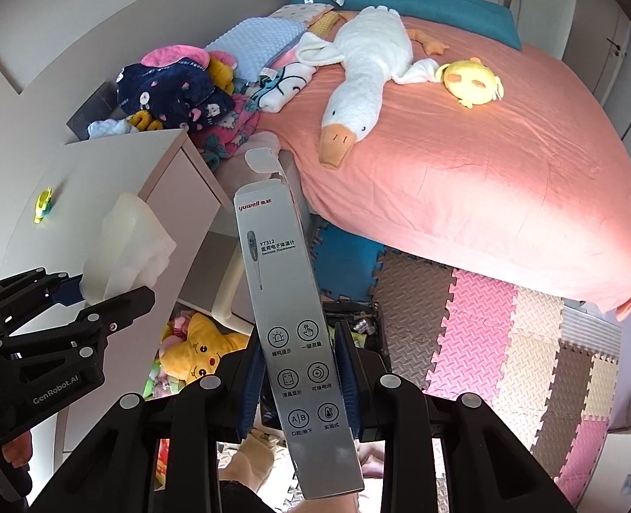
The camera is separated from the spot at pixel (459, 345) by 83 cm.
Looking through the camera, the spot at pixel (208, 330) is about 87 cm away.
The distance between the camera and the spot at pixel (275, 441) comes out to 77 cm.
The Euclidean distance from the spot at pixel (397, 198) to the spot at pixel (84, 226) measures 72 cm.
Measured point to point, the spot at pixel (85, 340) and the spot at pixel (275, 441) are 90 cm apart.
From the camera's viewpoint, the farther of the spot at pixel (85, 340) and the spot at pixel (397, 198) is the spot at pixel (397, 198).
